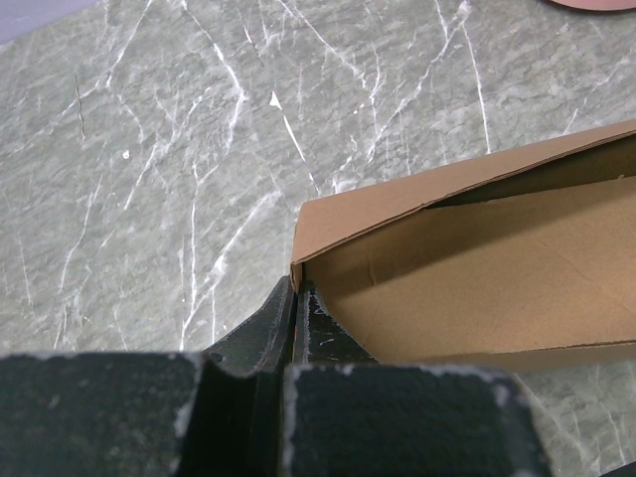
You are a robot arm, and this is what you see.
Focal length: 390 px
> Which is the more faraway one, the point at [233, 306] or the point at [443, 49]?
the point at [443, 49]
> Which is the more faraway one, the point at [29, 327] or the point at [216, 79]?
the point at [216, 79]
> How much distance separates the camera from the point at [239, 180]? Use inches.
15.7 inches
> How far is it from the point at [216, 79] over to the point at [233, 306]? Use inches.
10.6 inches
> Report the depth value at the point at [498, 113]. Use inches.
14.8 inches
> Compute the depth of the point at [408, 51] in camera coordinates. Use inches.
16.5 inches
